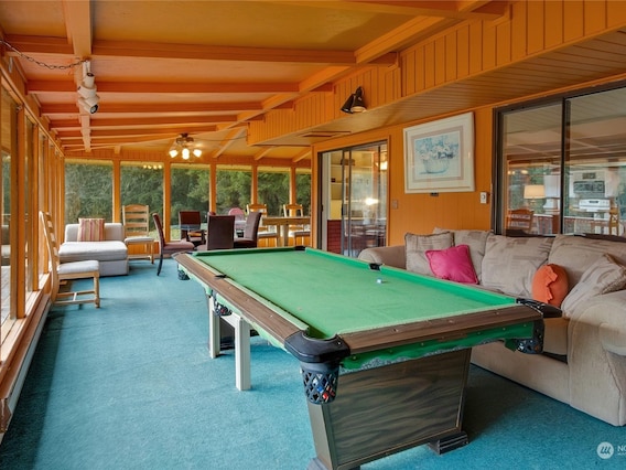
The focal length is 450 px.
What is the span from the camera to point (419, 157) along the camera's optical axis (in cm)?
530

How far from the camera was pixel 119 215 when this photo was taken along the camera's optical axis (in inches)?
373

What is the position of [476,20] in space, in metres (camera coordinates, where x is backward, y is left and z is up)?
(-3.12, -1.14, 1.49)

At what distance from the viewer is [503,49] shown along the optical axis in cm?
301

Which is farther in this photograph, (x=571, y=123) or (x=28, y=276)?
(x=28, y=276)

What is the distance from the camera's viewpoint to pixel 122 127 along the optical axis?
6.06 m

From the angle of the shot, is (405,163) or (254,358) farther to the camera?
(405,163)

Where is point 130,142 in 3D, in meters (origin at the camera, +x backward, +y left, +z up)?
(-8.05, 3.20, 1.62)

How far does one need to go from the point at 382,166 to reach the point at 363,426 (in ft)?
15.1

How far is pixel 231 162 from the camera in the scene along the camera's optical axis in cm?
1043

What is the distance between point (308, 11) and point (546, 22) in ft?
4.87

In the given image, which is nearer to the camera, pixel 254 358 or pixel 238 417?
pixel 238 417

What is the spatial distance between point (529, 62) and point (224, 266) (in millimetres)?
2523

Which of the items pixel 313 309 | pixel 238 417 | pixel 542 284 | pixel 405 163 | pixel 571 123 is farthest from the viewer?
pixel 405 163

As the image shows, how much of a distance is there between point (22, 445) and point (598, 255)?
3568mm

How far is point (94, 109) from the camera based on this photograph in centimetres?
383

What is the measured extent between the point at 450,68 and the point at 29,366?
12.6ft

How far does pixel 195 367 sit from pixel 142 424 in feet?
2.72

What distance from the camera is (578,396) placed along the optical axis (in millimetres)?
2511

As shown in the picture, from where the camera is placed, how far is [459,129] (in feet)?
15.5

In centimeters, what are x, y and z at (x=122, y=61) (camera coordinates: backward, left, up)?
(-353, 146, 134)

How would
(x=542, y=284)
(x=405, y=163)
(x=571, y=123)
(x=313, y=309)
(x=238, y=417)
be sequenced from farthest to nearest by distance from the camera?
(x=405, y=163) > (x=571, y=123) > (x=542, y=284) > (x=238, y=417) > (x=313, y=309)

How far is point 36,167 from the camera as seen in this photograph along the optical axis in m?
4.83
